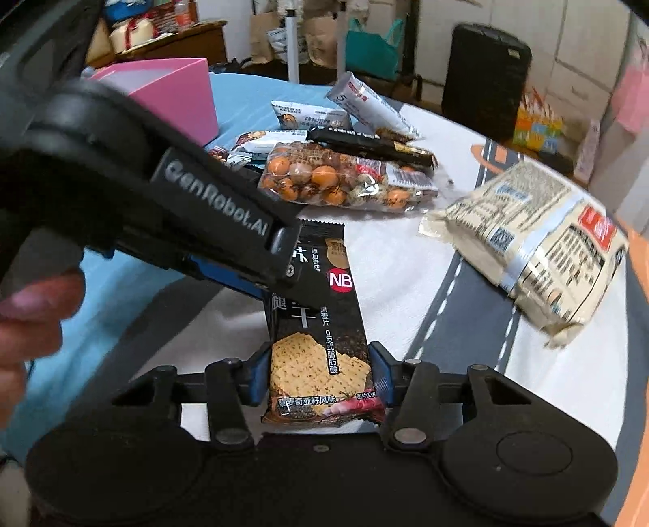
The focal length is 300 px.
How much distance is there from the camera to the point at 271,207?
86 millimetres

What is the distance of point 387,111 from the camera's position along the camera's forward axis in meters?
0.254

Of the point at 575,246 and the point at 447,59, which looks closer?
the point at 575,246

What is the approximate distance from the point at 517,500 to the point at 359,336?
11.0 centimetres

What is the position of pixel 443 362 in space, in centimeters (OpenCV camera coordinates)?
(7.1, 4.6, 16.0)

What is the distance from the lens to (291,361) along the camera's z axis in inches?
5.01

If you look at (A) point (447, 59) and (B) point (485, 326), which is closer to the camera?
(B) point (485, 326)

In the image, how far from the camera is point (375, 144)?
0.244 meters

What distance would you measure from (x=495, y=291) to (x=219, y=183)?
0.196m

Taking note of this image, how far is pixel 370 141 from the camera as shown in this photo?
0.807 feet

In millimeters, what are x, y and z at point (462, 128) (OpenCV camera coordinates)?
(195, -212, 342)

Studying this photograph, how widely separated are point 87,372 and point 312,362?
174mm

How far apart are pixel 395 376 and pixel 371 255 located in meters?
0.120

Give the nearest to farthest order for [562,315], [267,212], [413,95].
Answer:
[267,212]
[562,315]
[413,95]

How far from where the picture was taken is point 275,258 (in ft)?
0.306

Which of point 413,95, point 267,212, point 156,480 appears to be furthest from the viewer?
point 413,95

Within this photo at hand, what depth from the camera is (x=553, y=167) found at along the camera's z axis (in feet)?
3.493

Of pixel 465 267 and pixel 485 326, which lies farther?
pixel 465 267

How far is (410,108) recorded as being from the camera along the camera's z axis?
37.0cm

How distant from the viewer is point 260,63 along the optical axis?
143.3 centimetres

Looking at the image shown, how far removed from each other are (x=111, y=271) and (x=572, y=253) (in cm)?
36.8

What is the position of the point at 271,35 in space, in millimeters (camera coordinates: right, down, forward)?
(-264, -1326, 1199)

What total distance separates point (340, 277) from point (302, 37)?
1651 millimetres
